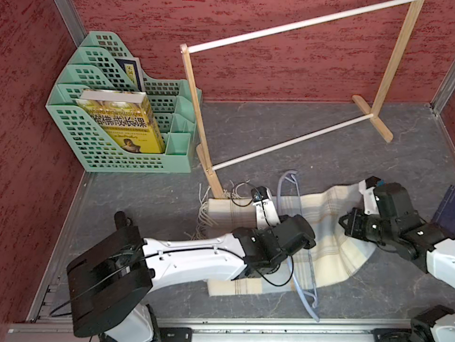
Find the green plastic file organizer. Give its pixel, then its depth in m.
(115, 118), 0.901 m
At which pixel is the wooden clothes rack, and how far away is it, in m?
(373, 111), 1.162 m
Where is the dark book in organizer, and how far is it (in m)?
(132, 65), 1.103 m
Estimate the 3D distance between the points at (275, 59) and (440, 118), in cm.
66.1
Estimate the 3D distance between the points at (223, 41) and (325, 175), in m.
0.536
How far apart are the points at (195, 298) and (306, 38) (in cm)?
79.0
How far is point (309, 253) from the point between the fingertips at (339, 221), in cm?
11.3
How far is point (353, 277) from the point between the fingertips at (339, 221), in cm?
13.6
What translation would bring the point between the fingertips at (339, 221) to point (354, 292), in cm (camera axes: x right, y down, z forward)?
3.0, 16.4, -2.9
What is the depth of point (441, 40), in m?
1.072
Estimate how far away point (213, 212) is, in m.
0.935
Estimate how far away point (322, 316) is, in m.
0.797
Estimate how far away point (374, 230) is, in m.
0.727
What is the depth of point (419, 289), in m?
0.839
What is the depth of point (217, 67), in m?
1.155
